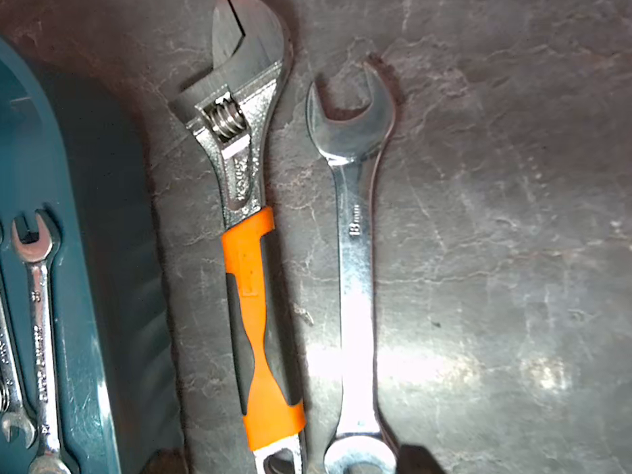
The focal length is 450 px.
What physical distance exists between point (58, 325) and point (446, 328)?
0.19 m

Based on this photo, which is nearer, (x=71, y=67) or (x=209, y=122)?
(x=209, y=122)

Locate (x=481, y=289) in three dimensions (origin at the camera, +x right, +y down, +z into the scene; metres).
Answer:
(0.064, 0.019, 0.185)

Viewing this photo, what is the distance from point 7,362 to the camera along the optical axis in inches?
9.49

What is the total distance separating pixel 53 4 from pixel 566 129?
0.23m

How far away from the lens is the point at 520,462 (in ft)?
0.64

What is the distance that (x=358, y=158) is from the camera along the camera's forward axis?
180mm

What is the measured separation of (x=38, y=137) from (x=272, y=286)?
13.8 cm

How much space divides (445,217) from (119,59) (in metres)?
0.16

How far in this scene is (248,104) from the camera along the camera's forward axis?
0.590 feet

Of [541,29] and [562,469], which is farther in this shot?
[562,469]

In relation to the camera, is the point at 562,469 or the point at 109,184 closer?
the point at 109,184

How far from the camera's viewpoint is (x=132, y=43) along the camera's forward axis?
198 millimetres

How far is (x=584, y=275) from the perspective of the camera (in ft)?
0.58

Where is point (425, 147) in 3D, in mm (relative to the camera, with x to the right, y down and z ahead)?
(42, -33, 180)

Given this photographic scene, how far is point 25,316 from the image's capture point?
23.8 cm

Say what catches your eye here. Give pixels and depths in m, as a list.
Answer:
- counter (626, 172): 0.167 m

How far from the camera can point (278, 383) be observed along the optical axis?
19.7cm
